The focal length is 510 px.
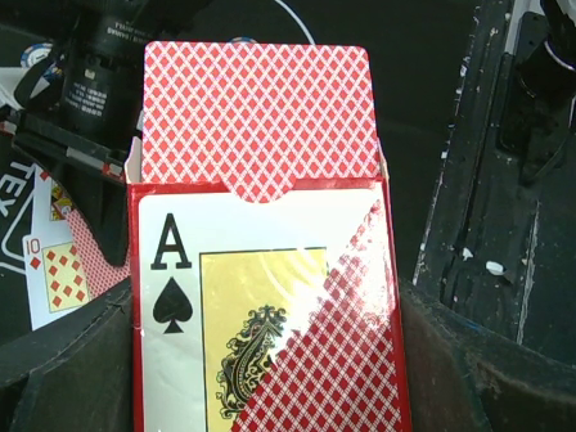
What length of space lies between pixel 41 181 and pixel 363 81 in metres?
0.395

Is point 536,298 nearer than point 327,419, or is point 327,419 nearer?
point 327,419

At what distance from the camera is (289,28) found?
0.554 meters

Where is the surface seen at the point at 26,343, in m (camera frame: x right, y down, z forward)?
(-0.047, 0.023, 0.088)

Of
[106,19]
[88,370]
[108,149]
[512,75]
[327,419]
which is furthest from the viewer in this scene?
[512,75]

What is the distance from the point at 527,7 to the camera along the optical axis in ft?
2.019

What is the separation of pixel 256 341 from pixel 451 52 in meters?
0.537

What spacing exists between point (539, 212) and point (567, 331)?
117 millimetres

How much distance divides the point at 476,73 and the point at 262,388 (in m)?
0.538

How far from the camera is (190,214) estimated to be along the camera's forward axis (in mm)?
121

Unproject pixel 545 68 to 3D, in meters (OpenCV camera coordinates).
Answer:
(0.261, -0.149, 0.513)

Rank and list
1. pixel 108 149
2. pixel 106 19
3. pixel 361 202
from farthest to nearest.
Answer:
pixel 108 149 > pixel 106 19 > pixel 361 202

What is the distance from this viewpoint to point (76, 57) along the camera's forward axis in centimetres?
33.7

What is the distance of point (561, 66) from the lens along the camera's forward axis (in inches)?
19.61

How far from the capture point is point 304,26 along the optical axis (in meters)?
0.558

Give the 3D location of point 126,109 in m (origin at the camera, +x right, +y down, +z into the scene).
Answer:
(-0.114, -0.075, 0.353)

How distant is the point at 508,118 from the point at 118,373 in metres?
0.534

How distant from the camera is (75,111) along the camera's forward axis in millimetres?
348

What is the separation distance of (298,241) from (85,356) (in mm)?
56

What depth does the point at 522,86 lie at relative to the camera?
0.550m

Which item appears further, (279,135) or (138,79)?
(138,79)

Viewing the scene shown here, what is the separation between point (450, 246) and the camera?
0.480 m

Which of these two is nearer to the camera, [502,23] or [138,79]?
[138,79]
